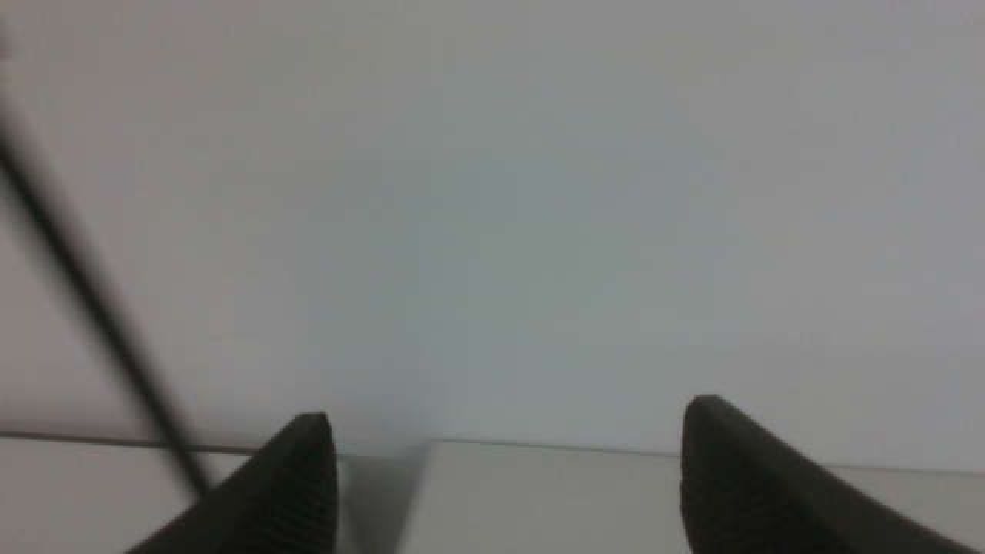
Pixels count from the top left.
**Question:** The thin black pole — depth?
**Answer:** approx. 41.9 centimeters

**Question:** How far do the fingertips need to slide left or right to match up with the thin black pole?
**Answer:** left 25.0 centimeters

